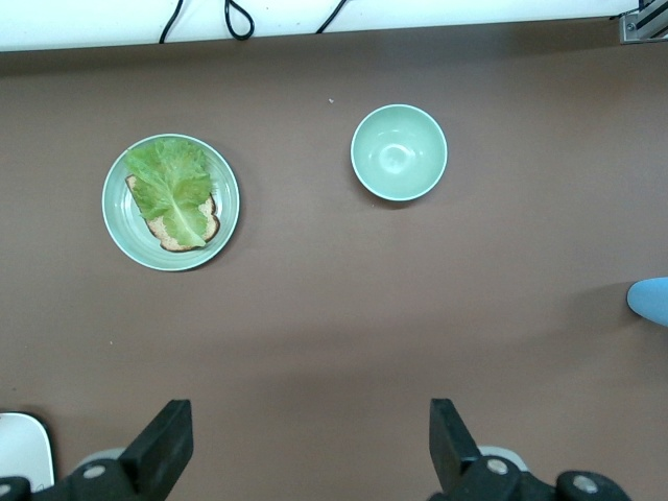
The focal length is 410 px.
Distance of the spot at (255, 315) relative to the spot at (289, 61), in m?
approx. 0.392 m

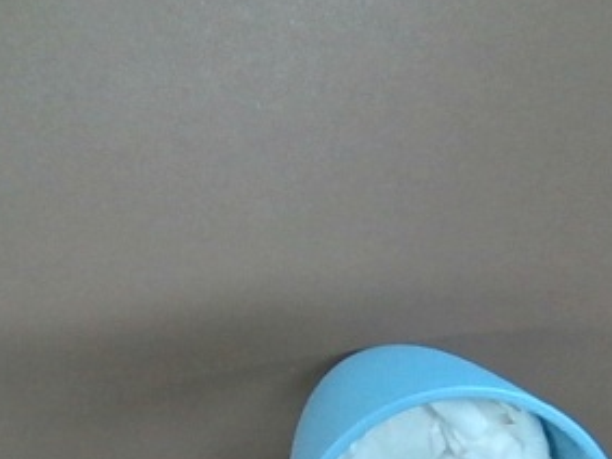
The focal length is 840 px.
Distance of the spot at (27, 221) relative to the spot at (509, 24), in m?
approx. 0.170 m

